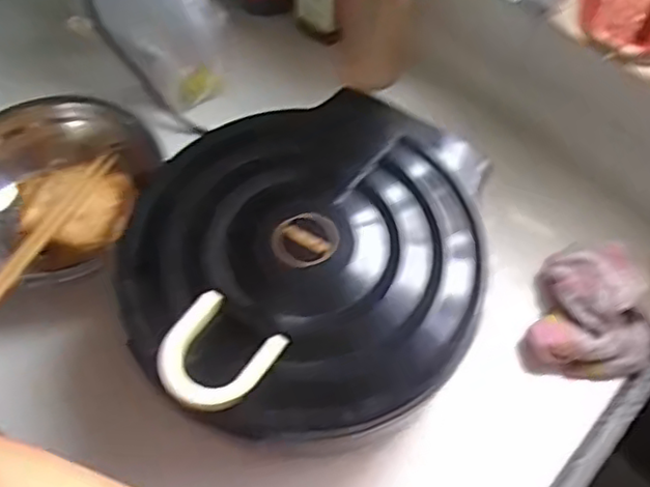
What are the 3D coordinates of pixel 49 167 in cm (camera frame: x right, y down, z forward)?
(-29.6, -8.2, 74.5)

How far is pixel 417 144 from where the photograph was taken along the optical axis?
611 mm

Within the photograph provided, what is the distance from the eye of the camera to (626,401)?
0.620m

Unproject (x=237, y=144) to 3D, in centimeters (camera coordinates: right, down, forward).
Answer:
(-7.7, -8.8, 60.5)

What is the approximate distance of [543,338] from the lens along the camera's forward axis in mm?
617

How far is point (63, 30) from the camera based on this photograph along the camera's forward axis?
0.856m

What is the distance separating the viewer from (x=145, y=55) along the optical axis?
0.787 metres

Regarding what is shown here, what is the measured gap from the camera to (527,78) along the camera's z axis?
2.775 feet

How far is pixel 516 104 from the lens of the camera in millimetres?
877

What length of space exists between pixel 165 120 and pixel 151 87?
0.140 feet

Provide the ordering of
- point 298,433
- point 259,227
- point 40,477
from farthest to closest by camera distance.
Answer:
point 259,227 > point 298,433 > point 40,477

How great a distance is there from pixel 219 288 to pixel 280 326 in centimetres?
6.0

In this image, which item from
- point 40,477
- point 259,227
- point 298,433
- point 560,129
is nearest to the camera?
point 40,477

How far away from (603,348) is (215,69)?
0.521 metres

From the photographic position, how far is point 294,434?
0.484m

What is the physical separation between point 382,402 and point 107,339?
0.930 feet

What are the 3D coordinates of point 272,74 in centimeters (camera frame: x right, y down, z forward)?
(-6.5, -20.8, 83.7)

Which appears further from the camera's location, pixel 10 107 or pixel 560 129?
pixel 560 129

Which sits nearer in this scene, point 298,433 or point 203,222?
point 298,433

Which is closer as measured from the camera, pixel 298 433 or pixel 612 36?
pixel 298 433

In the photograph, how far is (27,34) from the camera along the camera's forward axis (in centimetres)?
89.9

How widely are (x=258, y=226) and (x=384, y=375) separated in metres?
0.156

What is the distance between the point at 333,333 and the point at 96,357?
9.94 inches
